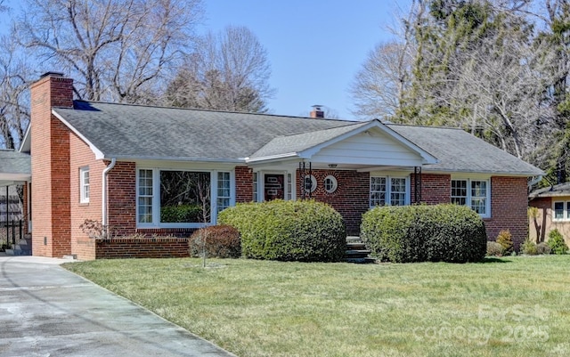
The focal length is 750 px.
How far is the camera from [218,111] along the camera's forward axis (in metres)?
27.3

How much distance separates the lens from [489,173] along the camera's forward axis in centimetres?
2673

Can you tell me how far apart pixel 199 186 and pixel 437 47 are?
2446cm

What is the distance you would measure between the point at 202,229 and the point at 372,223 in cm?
469

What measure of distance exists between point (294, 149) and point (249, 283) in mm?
7565

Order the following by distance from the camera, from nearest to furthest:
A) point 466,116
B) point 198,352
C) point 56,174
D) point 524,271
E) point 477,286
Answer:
point 198,352 < point 477,286 < point 524,271 < point 56,174 < point 466,116

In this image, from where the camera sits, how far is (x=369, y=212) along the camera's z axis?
21.2m

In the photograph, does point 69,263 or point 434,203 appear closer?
point 69,263

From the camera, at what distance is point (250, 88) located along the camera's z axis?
51.3 metres

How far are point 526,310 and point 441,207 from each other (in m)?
9.67

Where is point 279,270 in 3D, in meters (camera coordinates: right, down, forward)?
(-0.13, 2.03, 16.66)

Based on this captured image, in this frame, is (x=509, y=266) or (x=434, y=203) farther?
(x=434, y=203)

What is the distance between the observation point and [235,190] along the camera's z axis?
2298 cm

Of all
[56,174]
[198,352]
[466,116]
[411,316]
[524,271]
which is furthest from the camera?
[466,116]

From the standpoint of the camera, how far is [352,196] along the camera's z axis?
82.1 feet

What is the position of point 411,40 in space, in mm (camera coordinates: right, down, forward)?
(7820, -8566, 46688)

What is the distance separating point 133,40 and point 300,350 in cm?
3380

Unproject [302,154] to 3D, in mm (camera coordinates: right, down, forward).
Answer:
(475, -658, 20578)

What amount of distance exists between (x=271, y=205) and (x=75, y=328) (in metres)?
10.4

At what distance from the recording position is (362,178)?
25.2m

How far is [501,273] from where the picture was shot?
55.2 ft

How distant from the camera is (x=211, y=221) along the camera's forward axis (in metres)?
22.5

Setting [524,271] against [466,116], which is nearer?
[524,271]
